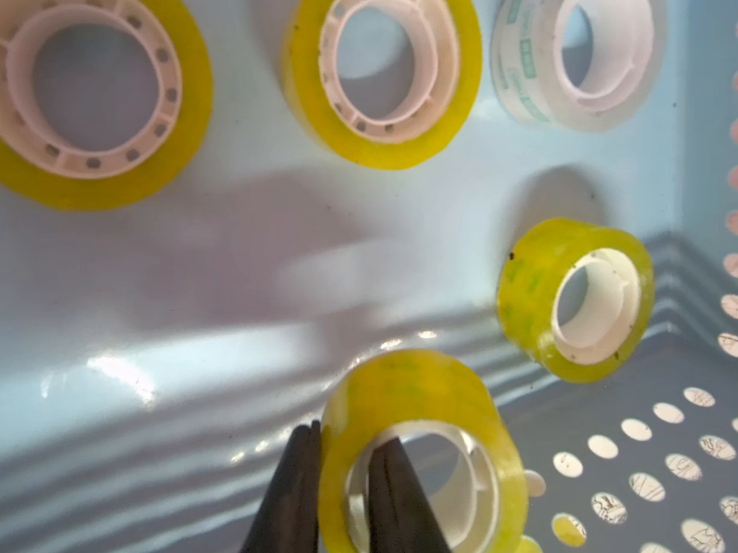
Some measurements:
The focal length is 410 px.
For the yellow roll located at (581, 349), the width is 5.0 cm.
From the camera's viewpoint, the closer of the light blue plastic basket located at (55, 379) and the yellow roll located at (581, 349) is the light blue plastic basket.
